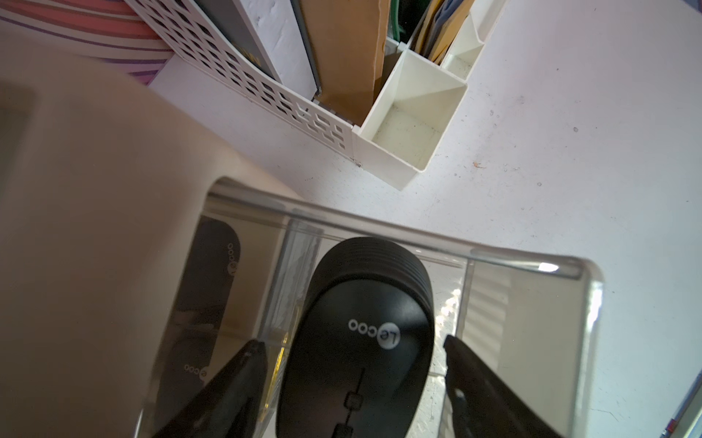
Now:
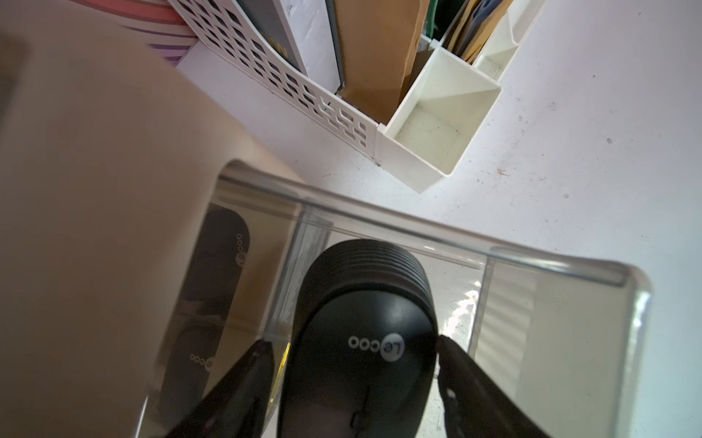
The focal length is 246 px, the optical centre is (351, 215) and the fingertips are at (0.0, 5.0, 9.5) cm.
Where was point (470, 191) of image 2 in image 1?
[449, 186]
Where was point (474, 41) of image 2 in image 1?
[439, 42]
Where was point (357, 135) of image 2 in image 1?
[336, 138]
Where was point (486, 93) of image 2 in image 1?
[454, 91]
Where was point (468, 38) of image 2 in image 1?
[433, 40]
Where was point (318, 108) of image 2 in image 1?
[296, 114]
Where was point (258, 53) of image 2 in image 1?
[233, 64]
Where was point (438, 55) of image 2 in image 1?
[407, 57]
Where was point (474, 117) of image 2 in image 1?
[446, 114]
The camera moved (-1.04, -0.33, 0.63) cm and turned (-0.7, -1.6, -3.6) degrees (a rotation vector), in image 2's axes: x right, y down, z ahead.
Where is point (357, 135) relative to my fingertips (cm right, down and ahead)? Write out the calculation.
Same point in image 1: (336, 138)
Lens distortion: small
Corrected for the turn = (336, 138) rotated by (0.7, 1.6, 3.6) degrees = (348, 134)
Disparity in x = 348 - 357 = -9 px, too small to triangulate
Depth ≈ 25.0 cm
Right of the camera ≈ 0.6 cm
Down from the camera ≈ -7.6 cm
From the fingertips = (right, down, depth) - fingertips = (0.6, -7.6, 25.0) - (0.0, 5.0, 9.5) = (0.6, -12.6, 15.5) cm
Is that point where the fingertips would close? no
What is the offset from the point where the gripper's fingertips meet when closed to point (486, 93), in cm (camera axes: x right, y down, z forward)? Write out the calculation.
Same point in image 1: (454, 91)
Lens distortion: small
Corrected for the turn = (454, 91) rotated by (0.7, 1.6, 3.6) degrees = (471, 93)
Disparity in x = 471 - 486 = -15 px
Pixels from centre = 471 - 351 = 120 px
Depth = (focal length · move right - pixels from centre · move ahead) / disparity = (246 · (-1.04) - 120 · 0.63) / (-15) = (-255.84 - 75.6) / (-15) = -331.44 / (-15) = 22.1 cm
Right of the camera ≈ 12.2 cm
Down from the camera ≈ -10.3 cm
From the fingertips = (right, down, depth) - fingertips = (12.2, -10.3, 22.1) - (0.0, 5.0, 9.5) = (12.2, -15.3, 12.6) cm
Is that point where the fingertips would close? no
